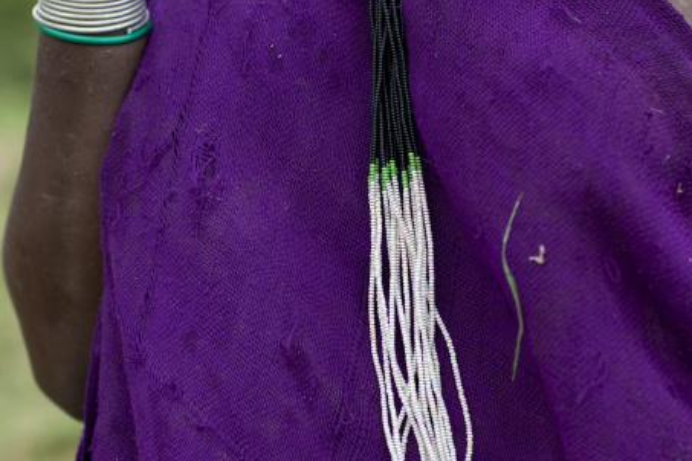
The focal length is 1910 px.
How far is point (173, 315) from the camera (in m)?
0.994
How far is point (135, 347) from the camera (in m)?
0.998
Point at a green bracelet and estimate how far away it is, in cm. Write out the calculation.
Pixel: (95, 37)
Endpoints: (43, 32), (145, 34)
Apparent span = √((145 − 43)² + (34 − 32)²) = 102 px
Actual span ≈ 5.7 cm
Depth = focal length × actual span ÷ apparent span = 1910 × 5.7 ÷ 102 = 106.7 cm
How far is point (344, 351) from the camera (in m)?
0.984
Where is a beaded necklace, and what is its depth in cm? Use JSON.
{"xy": [393, 109], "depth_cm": 99.3}
